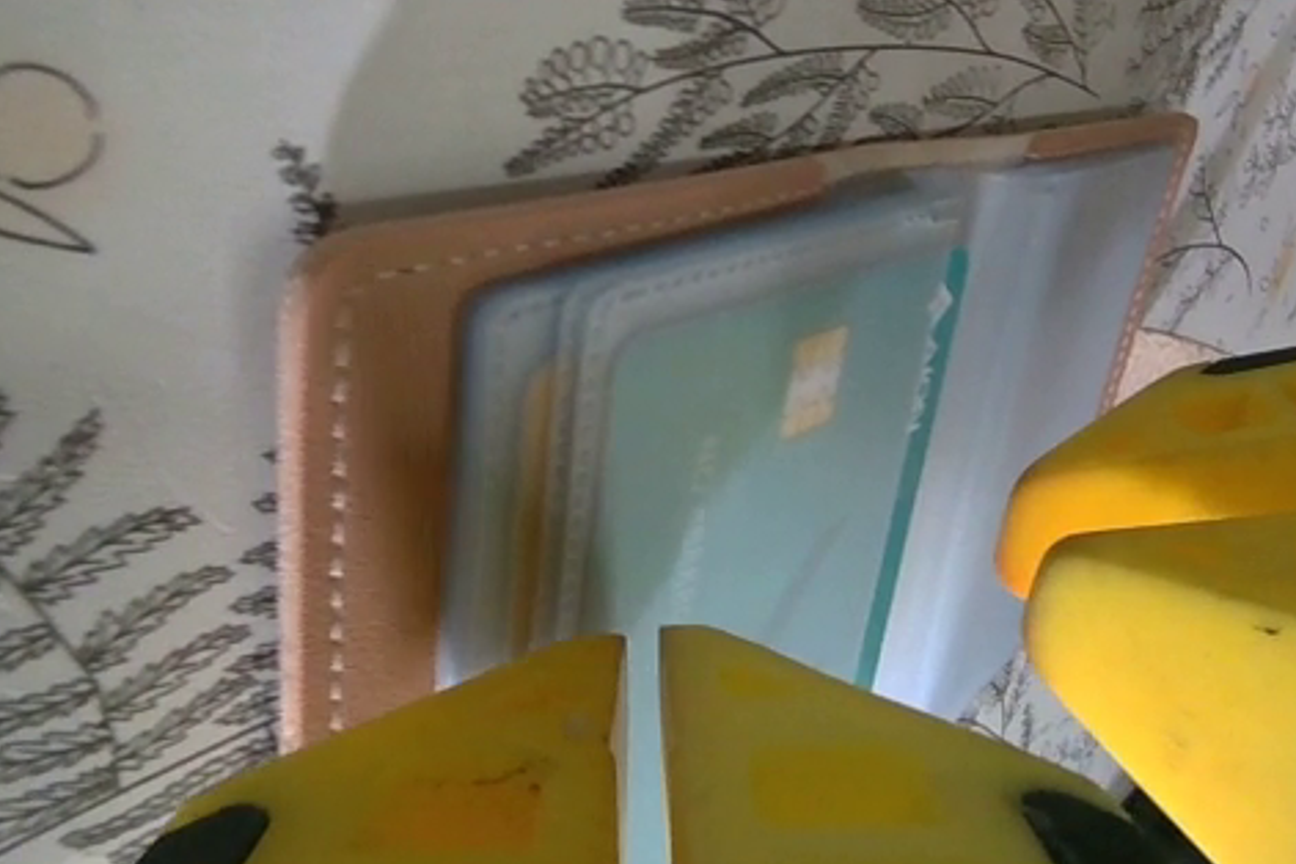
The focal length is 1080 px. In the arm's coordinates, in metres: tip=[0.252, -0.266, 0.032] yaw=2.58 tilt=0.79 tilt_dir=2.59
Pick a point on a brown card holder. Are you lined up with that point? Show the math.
Brown card holder: at (348, 455)
Spot straight below the gripper: (586, 639)
Offset right in the picture ~ -0.018 m
Offset up in the picture ~ 0.027 m
Picture right, in the arm's axes = (cos(yaw), sin(yaw)) = (cos(2.58), sin(2.58)) = (-0.846, 0.533)
Picture up, in the arm's axes = (-sin(yaw), cos(yaw)) = (-0.533, -0.846)
Move = offset right * picture right + offset up * picture up = -0.018 * (-0.846, 0.533) + 0.027 * (-0.533, -0.846) = (0.001, -0.032) m
Target = tip + move = (0.252, -0.266) + (0.001, -0.032) = (0.253, -0.298) m
Distance to move = sqrt(0.001**2 + (-0.032)**2) = 0.032 m
Lined up (within 0.02 m)? 0.032 >= 0.02, so no
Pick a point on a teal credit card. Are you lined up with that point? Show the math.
Teal credit card: at (741, 455)
Spot straight below the gripper: (586, 639)
Offset right in the picture ~ 0.021 m
Offset up in the picture ~ 0.010 m
Picture right, in the arm's axes = (cos(yaw), sin(yaw)) = (cos(2.58), sin(2.58)) = (-0.846, 0.533)
Picture up, in the arm's axes = (-sin(yaw), cos(yaw)) = (-0.533, -0.846)
Move = offset right * picture right + offset up * picture up = 0.021 * (-0.846, 0.533) + 0.010 * (-0.533, -0.846) = (-0.023, 0.003) m
Target = tip + move = (0.252, -0.266) + (-0.023, 0.003) = (0.229, -0.263) m
Distance to move = sqrt((-0.023)**2 + 0.003**2) = 0.023 m
Lined up (within 0.02 m)? 0.023 >= 0.02, so no
